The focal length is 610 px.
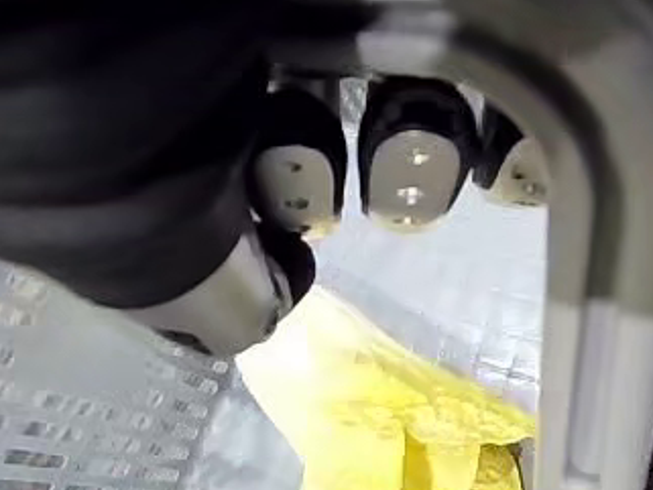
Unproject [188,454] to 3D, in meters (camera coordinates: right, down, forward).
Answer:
(-0.087, 0.132, 0.381)

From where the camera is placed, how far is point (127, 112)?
54 millimetres

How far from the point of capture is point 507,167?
93 mm

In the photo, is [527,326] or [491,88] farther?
[527,326]

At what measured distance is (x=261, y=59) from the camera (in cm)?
6.4

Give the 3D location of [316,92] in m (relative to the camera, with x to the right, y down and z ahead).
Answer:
(-0.002, -0.023, 0.091)

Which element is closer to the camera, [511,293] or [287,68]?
[287,68]

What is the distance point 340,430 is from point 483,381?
88mm

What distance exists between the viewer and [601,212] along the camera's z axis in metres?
0.059

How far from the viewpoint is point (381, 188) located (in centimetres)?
9.5

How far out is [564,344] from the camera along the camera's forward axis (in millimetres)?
70

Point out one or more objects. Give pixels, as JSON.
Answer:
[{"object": "yellow vegetable", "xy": [401, 464]}]

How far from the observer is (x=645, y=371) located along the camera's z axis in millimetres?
68

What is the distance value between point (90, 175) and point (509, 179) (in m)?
0.062

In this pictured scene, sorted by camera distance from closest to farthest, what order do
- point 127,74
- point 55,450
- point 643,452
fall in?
1. point 127,74
2. point 643,452
3. point 55,450

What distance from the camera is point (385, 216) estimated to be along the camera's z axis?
100 millimetres

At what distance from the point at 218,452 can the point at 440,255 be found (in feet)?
0.608

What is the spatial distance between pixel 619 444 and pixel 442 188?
1.63 inches
